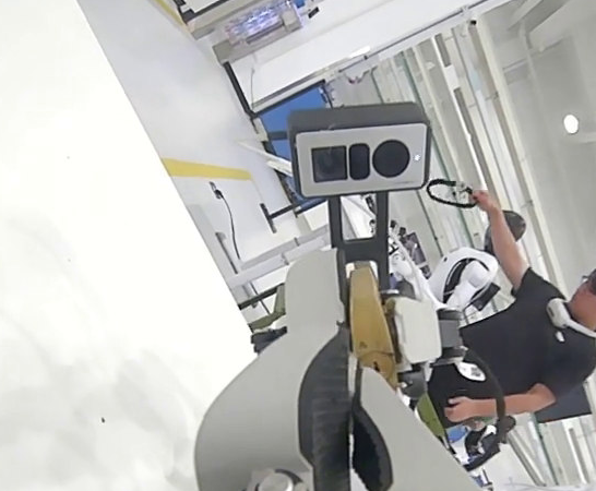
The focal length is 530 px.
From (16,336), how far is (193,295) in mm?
303

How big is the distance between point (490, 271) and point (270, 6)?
12.018 ft

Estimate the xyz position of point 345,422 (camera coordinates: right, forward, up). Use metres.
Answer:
(0.010, 0.116, -0.040)

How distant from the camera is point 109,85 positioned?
2.243 ft

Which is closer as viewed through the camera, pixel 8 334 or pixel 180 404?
pixel 8 334

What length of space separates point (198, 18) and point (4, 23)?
16.513ft

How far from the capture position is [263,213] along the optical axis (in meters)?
4.725

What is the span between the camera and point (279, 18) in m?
5.220

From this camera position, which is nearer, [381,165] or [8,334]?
[381,165]

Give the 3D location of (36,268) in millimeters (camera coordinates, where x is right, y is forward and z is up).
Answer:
(-171, 367, -16)

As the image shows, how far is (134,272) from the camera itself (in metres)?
0.504

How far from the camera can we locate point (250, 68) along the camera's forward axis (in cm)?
516.9

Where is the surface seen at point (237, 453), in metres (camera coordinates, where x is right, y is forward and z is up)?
(-0.012, 0.095, -0.039)

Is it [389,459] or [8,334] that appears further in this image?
[8,334]

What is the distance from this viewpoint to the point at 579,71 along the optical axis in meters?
4.836

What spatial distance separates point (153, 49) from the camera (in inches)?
153.67

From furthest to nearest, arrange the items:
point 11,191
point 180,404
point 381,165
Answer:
point 180,404 → point 11,191 → point 381,165

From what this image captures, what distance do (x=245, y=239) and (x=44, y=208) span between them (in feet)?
11.218

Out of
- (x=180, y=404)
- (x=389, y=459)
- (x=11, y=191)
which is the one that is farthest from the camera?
(x=180, y=404)

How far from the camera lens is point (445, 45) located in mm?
5848

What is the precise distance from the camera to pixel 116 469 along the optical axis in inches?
12.85

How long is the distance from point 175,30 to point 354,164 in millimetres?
4946

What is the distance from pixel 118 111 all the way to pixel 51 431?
45.6cm
